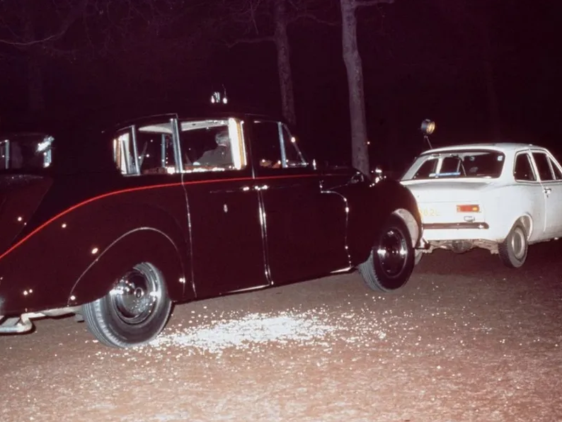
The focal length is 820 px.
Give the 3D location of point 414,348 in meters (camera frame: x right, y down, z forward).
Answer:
(1.05, 1.08, 6.40)

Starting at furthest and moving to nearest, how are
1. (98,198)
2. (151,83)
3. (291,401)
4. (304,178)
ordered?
(151,83), (304,178), (98,198), (291,401)

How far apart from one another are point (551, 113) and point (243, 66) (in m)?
25.7

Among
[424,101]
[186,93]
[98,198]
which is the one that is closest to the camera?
[98,198]

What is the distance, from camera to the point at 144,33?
21124mm

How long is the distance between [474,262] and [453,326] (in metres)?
4.77

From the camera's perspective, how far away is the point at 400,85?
52143 millimetres

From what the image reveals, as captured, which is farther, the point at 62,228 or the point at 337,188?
the point at 337,188

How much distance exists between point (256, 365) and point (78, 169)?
202 centimetres

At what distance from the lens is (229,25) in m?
20.8

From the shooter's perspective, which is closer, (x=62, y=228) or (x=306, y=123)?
(x=62, y=228)

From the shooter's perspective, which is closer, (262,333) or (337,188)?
(262,333)

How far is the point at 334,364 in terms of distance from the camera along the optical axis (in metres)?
5.95

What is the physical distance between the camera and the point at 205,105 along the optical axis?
7531 mm

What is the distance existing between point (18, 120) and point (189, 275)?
6.20 ft

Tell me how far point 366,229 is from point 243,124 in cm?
206

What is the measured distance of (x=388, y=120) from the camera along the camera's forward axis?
59.8 m

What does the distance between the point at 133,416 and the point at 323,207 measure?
3.93 m

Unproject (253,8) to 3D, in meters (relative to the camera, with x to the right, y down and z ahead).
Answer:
(-0.61, -4.52, 18.17)

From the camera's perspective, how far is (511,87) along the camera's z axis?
54542mm

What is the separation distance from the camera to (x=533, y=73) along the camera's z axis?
50260 millimetres

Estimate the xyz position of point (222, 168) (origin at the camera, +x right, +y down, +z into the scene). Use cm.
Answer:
(-54, -40, 754)

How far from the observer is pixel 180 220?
6821 mm
